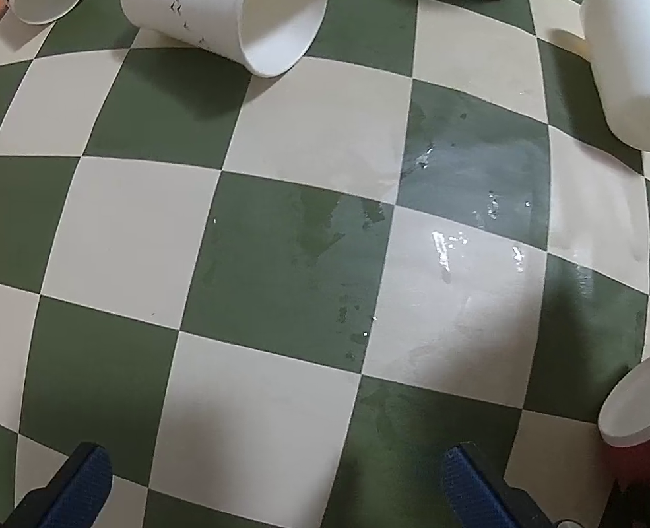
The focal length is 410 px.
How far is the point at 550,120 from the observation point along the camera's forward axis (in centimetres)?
19.3

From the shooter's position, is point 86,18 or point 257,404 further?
point 86,18

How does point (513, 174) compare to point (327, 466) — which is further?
point (513, 174)

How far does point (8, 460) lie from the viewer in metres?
0.143

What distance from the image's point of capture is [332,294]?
168 millimetres

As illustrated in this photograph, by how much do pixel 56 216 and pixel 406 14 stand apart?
22.2 cm

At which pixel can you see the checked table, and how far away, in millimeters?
(272, 274), 169 millimeters

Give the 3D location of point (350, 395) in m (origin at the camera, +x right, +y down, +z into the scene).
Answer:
(0.011, 0.053, 0.160)

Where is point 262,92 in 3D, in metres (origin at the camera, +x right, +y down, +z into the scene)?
(-0.028, -0.086, 0.187)

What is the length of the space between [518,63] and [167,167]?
0.671 ft

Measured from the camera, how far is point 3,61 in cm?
19.5

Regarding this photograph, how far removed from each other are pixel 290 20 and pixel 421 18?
0.078 m

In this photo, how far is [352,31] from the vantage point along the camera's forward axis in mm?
198

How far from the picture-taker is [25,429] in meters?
0.148

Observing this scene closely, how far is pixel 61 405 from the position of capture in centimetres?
15.2

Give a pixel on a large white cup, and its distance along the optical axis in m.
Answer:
[225,4], 0.134 m

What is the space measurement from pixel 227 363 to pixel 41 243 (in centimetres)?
11.6

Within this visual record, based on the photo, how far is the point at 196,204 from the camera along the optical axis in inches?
6.85
